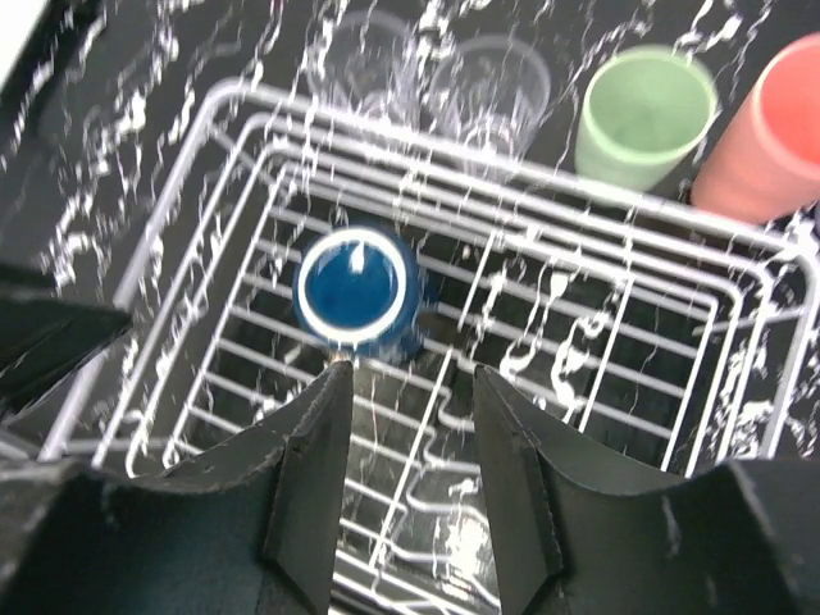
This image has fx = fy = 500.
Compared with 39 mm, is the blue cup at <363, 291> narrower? No.
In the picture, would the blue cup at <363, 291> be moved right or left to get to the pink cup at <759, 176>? right
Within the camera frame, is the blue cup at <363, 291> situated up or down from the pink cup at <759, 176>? down
